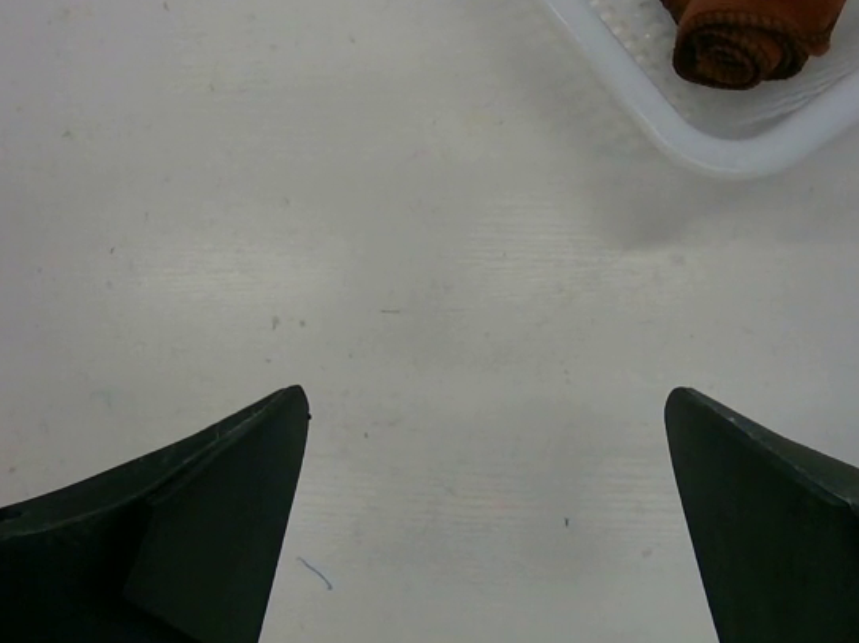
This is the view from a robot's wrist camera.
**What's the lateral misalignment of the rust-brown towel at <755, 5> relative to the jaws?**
right 10.8 cm

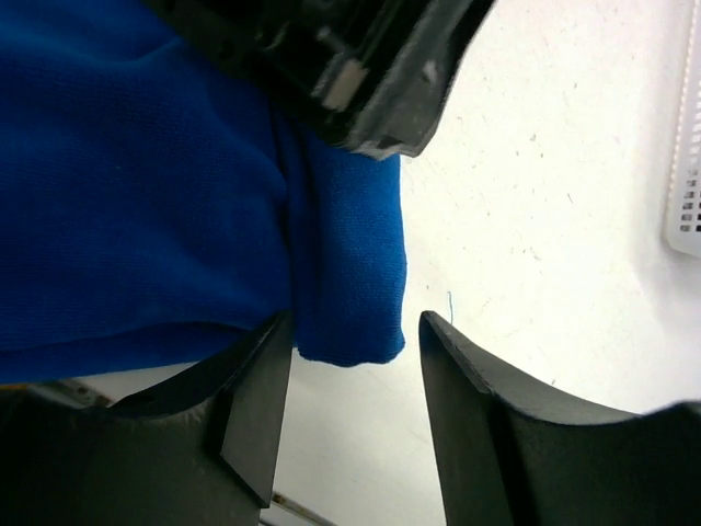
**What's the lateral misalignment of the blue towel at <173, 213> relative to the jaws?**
left 6.4 cm

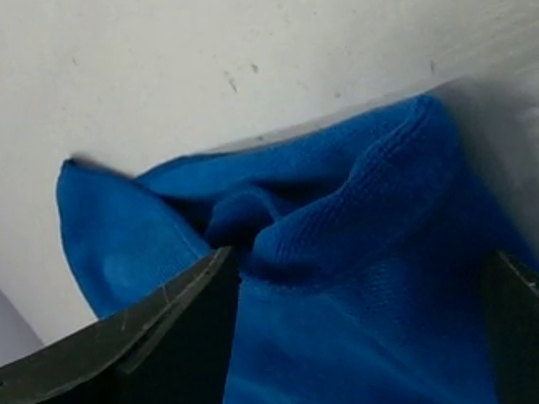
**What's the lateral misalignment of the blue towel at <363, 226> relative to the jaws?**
right 0.1 cm

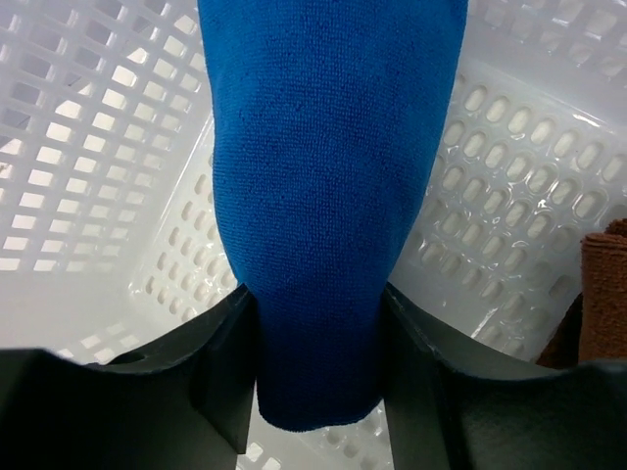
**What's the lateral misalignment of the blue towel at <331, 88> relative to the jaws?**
right 0.4 cm

